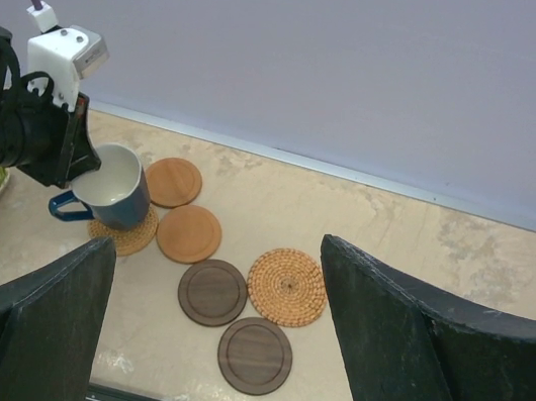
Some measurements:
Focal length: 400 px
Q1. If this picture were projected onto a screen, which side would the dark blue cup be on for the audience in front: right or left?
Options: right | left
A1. left

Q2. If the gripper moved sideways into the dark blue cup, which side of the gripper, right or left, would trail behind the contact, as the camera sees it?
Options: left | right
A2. right

